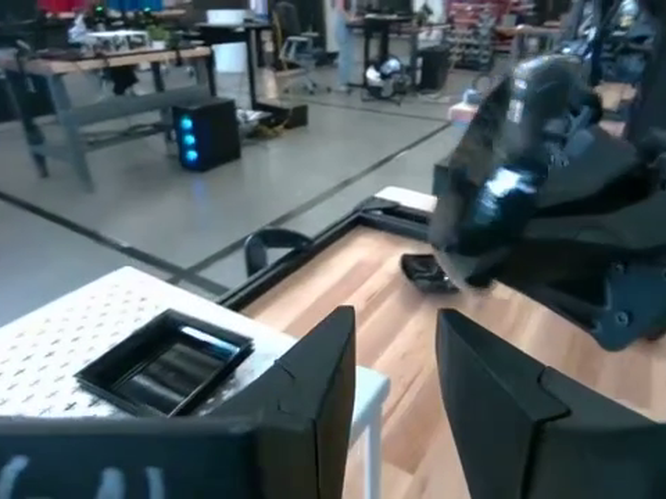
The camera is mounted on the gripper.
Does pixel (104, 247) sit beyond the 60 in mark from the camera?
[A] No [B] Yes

[B] Yes

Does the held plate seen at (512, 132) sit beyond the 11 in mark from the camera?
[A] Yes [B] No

[B] No

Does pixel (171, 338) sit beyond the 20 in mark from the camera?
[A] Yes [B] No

[B] No

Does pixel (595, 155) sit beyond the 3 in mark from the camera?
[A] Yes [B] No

[A] Yes

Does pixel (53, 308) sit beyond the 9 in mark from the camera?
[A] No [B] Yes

[B] Yes

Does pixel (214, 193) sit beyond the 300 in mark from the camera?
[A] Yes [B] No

[B] No

